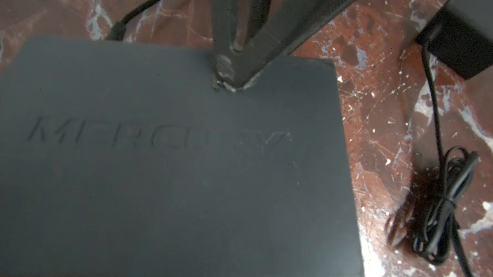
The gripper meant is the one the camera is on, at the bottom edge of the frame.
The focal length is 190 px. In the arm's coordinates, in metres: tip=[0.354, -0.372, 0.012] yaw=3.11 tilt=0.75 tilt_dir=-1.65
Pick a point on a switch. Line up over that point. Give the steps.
Switch: at (172, 157)
Spot straight below the gripper: (262, 270)
Offset right in the image: about -0.042 m
Offset up in the image: about 0.050 m
Image right, in the arm's axes = (cos(yaw), sin(yaw)) = (cos(3.11), sin(3.11)) = (-1.000, 0.032)
Image up, in the arm's axes = (-sin(yaw), cos(yaw)) = (-0.032, -1.000)
Move = offset right * image right + offset up * image up = -0.042 * (-1.000, 0.032) + 0.050 * (-0.032, -1.000) = (0.040, -0.051) m
Target = tip + move = (0.354, -0.372) + (0.040, -0.051) = (0.394, -0.423) m
Distance to move = sqrt(0.040^2 + (-0.051)^2) = 0.065 m
Lined up to begin with (within 0.02 m)? 0.065 >= 0.02, so no
